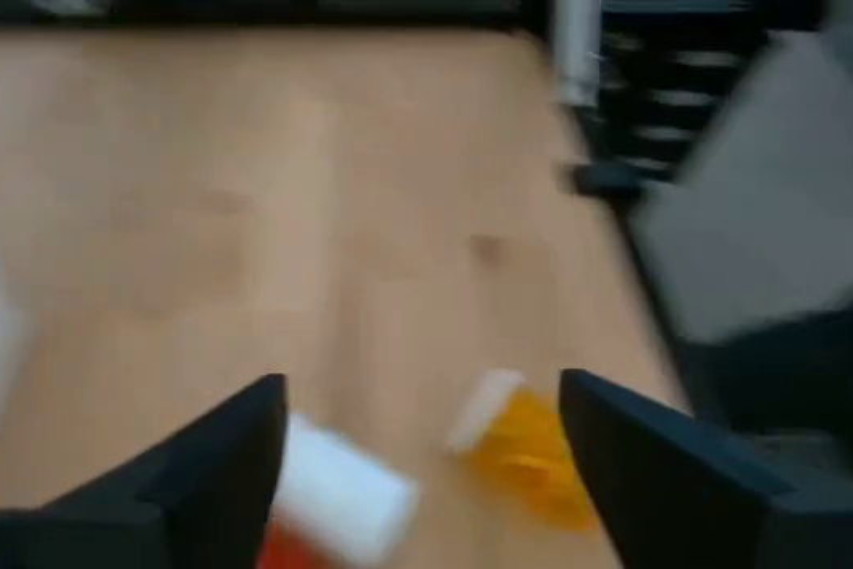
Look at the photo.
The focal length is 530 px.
Operator: From the camera's view, does the bottle @ 340,495 sit left or right of the gripper?
Robot: left
Operator: is the vial @ 529,453 left or right of the bottle @ 340,495 in this picture?
Robot: right
